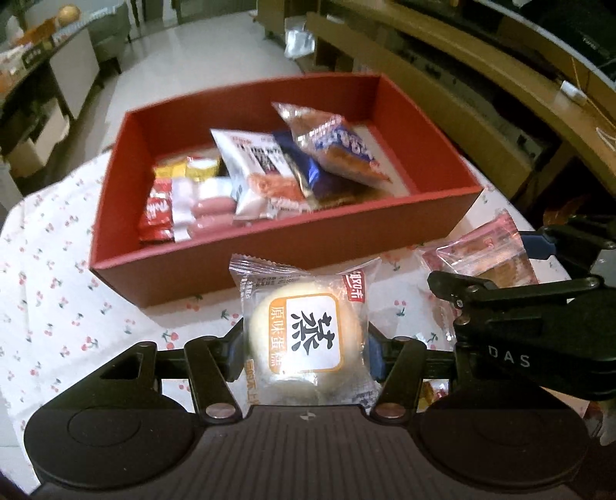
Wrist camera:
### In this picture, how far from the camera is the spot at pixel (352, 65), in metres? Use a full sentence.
The spot at pixel (352, 65) has a depth from the camera of 0.685 metres.

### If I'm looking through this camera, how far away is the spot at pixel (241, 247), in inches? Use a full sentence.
The camera sees the spot at pixel (241, 247) at a depth of 6.7 inches.

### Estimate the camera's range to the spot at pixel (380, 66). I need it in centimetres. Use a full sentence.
From the viewpoint of this photo, the spot at pixel (380, 66) is 43.7 centimetres away.

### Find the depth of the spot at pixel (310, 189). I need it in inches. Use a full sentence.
The range from the camera to the spot at pixel (310, 189) is 9.5 inches.

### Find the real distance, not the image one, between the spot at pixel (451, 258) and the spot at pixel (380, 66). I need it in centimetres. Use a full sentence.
The real-world distance between the spot at pixel (451, 258) and the spot at pixel (380, 66) is approximately 45.2 centimetres.

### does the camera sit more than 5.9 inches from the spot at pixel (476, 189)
Yes

